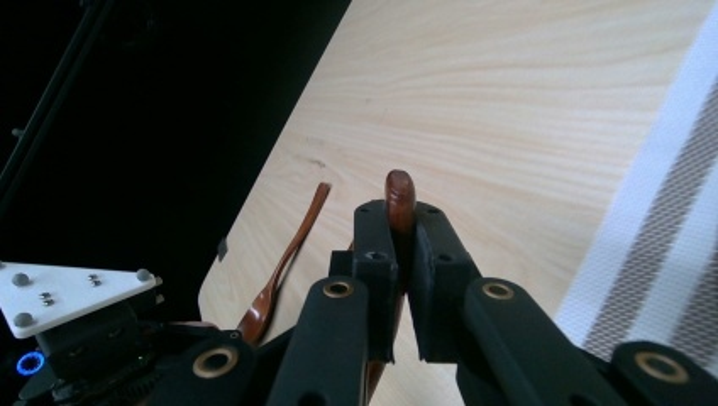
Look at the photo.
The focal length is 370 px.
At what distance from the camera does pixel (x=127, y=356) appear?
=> approximately 8.6 in
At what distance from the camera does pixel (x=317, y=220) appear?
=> approximately 14.3 in
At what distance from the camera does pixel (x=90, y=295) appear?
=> approximately 7.5 in
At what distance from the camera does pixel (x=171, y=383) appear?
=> approximately 2.0 in
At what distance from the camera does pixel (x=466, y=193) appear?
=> approximately 8.9 in
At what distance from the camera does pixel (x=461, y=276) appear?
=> approximately 2.9 in
